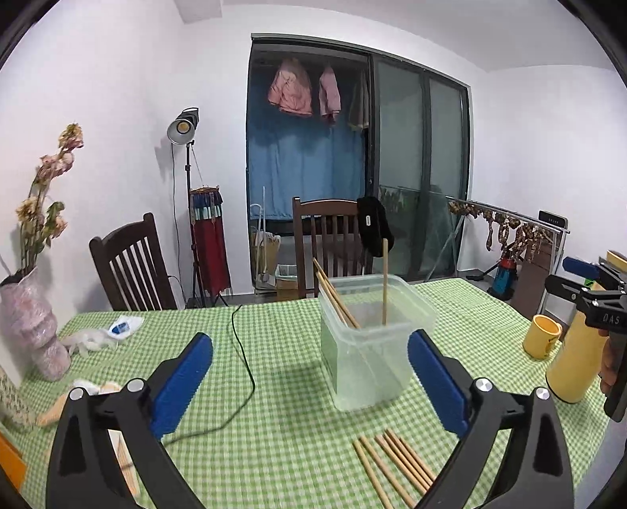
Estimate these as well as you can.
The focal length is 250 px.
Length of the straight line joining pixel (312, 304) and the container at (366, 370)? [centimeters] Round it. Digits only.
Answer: 37
